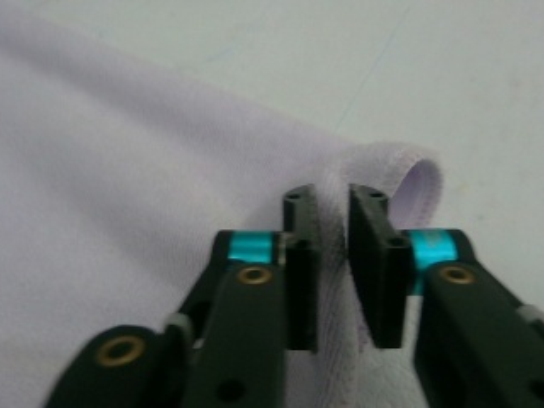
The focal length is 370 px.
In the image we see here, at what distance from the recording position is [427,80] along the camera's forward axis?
0.163 m

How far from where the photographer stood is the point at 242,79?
6.85 inches

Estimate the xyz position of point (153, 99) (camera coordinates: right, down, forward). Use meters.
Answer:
(-0.053, -0.047, 0.170)

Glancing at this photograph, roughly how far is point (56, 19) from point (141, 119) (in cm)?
10.5

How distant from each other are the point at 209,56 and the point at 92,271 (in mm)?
117

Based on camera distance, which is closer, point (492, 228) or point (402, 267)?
point (402, 267)

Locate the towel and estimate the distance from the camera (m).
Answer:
(104, 186), 0.145 m

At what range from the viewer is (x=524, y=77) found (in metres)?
0.159

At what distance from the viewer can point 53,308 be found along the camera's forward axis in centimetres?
12.5

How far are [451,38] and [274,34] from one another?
0.088 meters

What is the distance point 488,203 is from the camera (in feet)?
0.423

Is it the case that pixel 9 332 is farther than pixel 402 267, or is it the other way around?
pixel 9 332

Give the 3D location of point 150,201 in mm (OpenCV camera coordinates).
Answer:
(-43, -1, 135)

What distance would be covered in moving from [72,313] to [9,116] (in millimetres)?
117

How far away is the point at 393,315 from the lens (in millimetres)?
77

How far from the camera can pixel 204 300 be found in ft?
0.234

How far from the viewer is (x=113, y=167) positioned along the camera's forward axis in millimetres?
152
